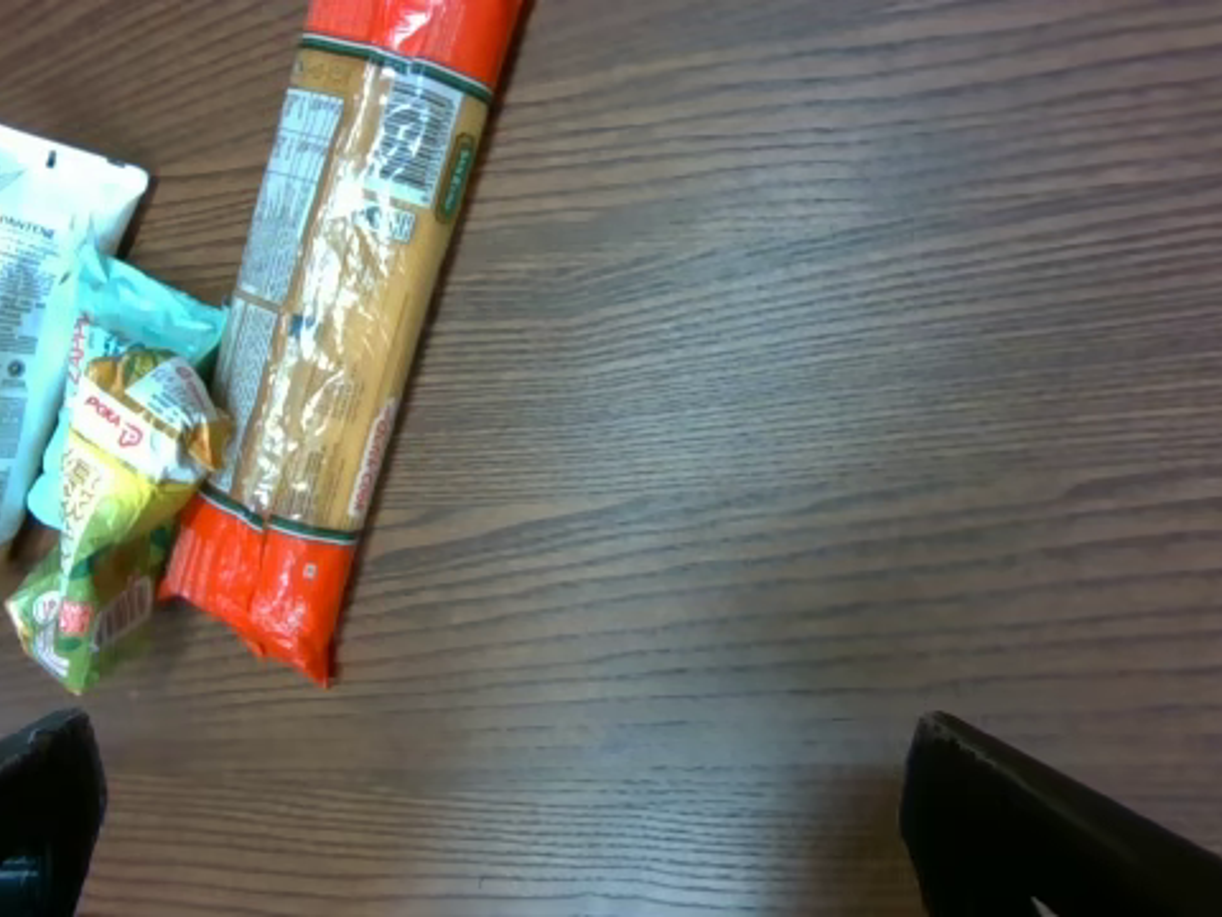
Q1. From the barcode @ 418,115, how far is the tube @ 52,194, in cm? Just the number.
A1. 17.2

Q2. How much does the barcode @ 418,115 measure along its longest side, in cm? Just the number.
A2. 4.2

Q3. How broad is the barcode @ 418,115, in cm? Just the number.
A3. 2.5

